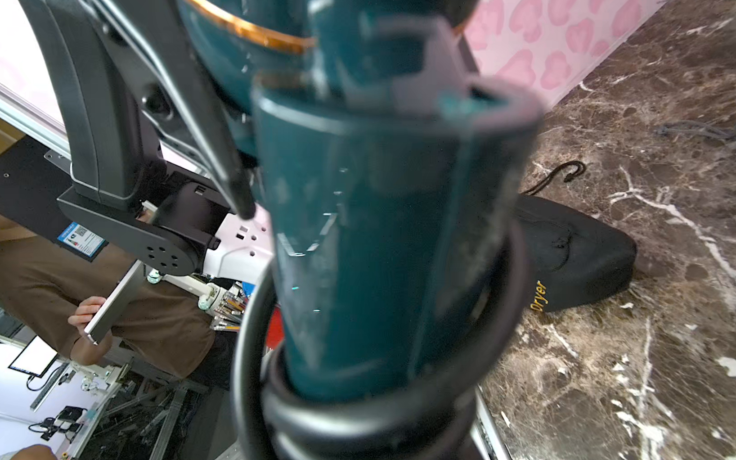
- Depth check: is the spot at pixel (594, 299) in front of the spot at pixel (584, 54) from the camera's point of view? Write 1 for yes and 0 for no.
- 1
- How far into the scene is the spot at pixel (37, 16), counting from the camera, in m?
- 0.172 m
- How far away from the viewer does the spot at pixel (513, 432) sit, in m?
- 0.336 m
